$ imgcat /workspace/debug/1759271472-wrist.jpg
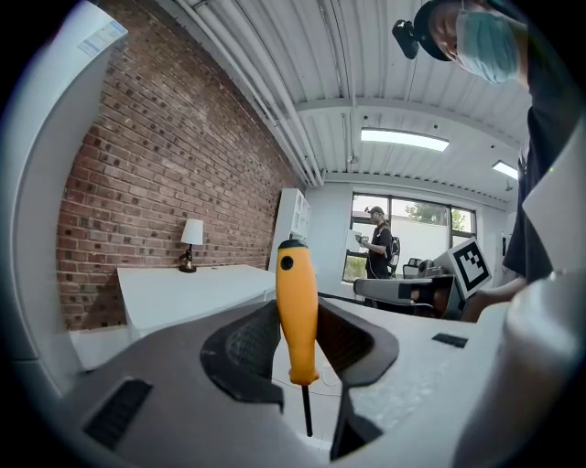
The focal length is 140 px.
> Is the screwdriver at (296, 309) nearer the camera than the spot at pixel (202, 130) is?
Yes.
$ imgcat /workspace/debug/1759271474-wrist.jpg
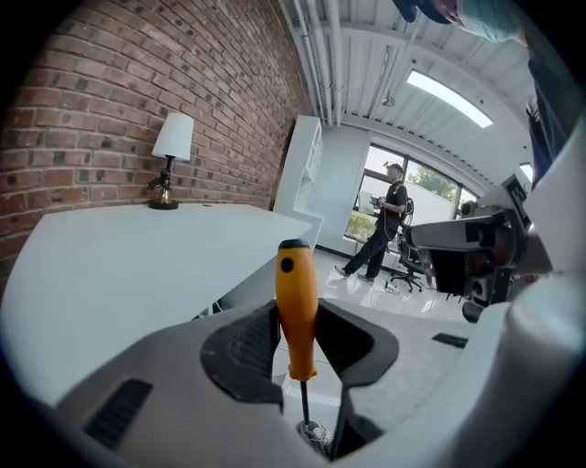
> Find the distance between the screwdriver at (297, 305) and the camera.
0.08 m.
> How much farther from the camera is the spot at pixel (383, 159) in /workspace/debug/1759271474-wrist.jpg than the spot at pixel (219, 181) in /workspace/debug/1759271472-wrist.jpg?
1.55 m.
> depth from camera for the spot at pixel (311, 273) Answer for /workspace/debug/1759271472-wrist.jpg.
0.09 m.
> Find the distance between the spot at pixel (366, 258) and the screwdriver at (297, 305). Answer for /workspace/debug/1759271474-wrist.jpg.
2.08 m.
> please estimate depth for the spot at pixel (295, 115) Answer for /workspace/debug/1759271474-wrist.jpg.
1.48 m.
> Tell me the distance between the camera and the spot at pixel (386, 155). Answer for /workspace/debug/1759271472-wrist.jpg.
2.20 m.
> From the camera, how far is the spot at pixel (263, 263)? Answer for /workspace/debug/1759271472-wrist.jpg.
2.03 m.
